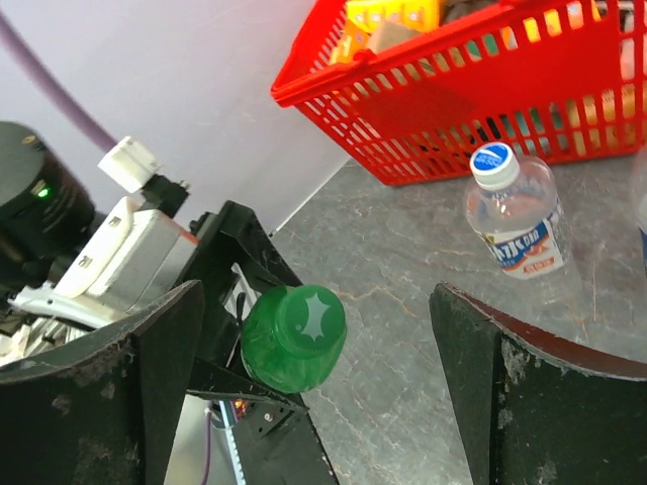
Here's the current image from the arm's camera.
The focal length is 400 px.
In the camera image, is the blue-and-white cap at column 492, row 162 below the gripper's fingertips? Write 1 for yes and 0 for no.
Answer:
0.
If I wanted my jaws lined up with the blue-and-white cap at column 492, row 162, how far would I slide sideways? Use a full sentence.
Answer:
To line the gripper up with the blue-and-white cap at column 492, row 162, it needs to move 12.5 centimeters right.
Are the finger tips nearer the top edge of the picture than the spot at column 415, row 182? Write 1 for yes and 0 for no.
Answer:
0.
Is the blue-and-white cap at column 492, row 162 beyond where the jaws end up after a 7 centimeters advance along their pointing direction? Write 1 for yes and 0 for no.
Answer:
1
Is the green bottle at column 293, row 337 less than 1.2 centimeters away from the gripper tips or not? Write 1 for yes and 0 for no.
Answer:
0
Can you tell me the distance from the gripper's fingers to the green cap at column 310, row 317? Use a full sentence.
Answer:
Measured from the fingertips, the green cap at column 310, row 317 is 2.5 centimeters away.
